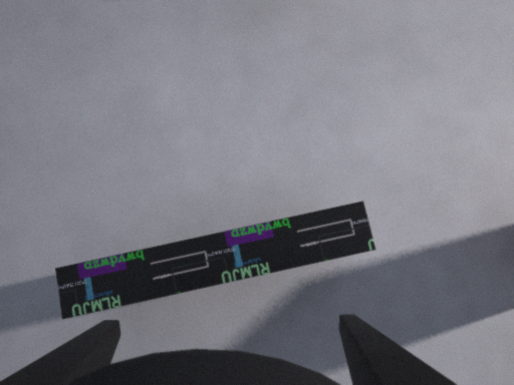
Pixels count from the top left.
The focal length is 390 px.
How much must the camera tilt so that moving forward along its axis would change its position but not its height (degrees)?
82
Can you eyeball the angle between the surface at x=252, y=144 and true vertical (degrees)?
90
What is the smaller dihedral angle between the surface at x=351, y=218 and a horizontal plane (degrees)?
0
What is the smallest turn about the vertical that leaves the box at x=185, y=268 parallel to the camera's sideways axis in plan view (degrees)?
12
